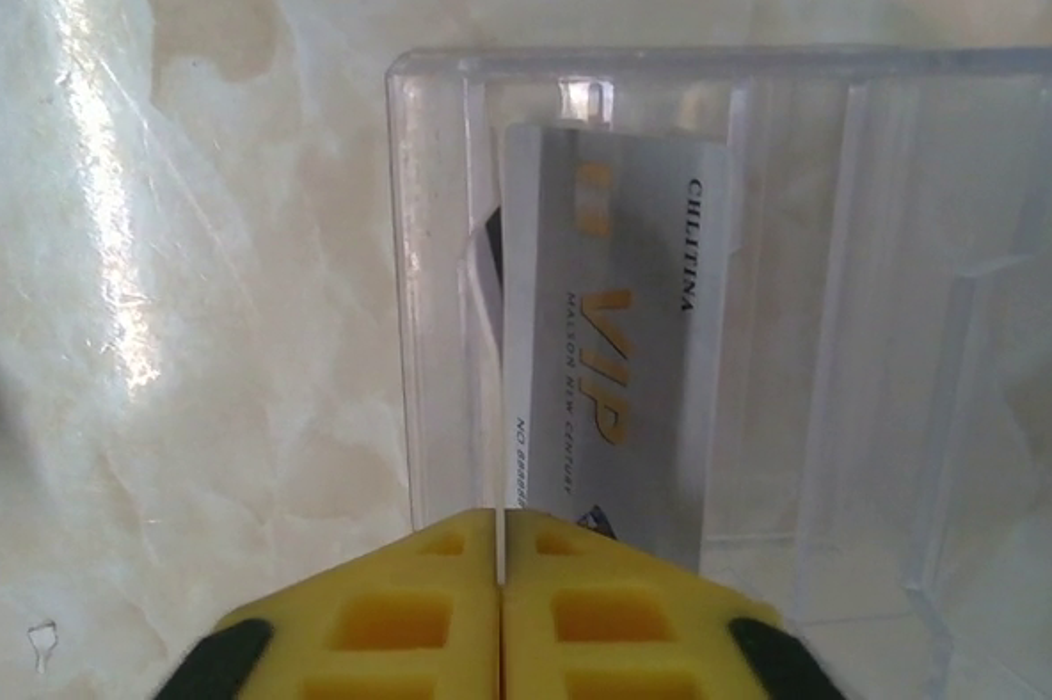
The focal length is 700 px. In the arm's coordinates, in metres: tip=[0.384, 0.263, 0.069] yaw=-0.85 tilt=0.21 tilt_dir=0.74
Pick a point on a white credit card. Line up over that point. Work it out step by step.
White credit card: at (615, 219)
Going straight down, the gripper lands at: (503, 443)
Gap right in the picture ~ 0.016 m
Gap up in the picture ~ 0.041 m
Picture right, in the arm's axes = (cos(yaw), sin(yaw)) = (cos(-0.85), sin(-0.85)) = (0.660, -0.751)
Picture up, in the arm's axes = (-sin(yaw), cos(yaw)) = (0.751, 0.660)
Move = gap right * picture right + gap up * picture up = 0.016 * (0.660, -0.751) + 0.041 * (0.751, 0.660) = (0.041, 0.015) m
Goal = tip + move = (0.384, 0.263) + (0.041, 0.015) = (0.425, 0.278) m
Distance to move = sqrt(0.041**2 + 0.015**2) = 0.044 m
Already lined up (within 0.02 m)? 0.044 >= 0.02, so no
